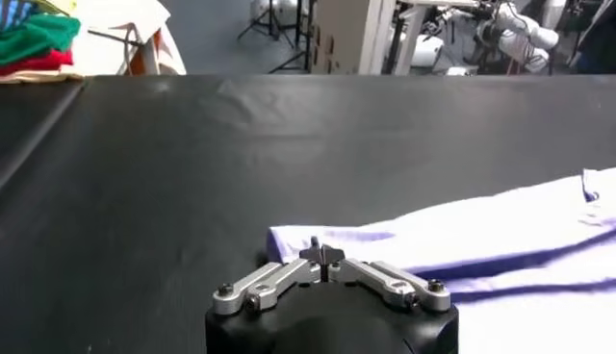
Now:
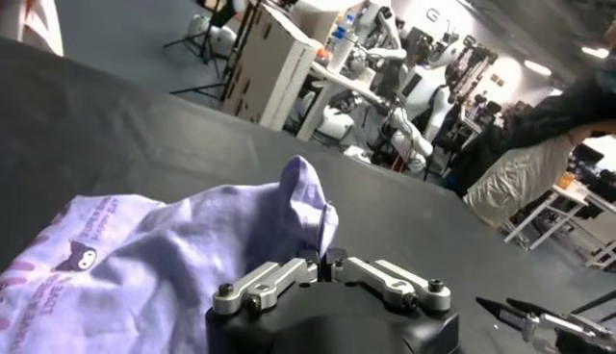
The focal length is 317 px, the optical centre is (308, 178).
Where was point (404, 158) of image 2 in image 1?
[520, 60]
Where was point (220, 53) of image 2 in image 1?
[287, 24]
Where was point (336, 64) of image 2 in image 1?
out of view
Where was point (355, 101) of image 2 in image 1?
[444, 17]
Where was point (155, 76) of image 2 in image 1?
[242, 68]
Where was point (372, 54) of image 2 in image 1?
out of view
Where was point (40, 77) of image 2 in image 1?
[219, 94]
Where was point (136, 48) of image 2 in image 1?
[217, 49]
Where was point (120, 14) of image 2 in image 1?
[194, 24]
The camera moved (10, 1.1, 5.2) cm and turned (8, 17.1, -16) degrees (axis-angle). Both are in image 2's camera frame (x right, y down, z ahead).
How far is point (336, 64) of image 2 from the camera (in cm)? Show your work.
Same point in image 1: out of view, so can't triangulate
Depth by eye ~ 145.4 cm
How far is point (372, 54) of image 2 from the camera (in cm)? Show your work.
Same point in image 1: out of view, so can't triangulate
Depth by eye ~ 264.4 cm
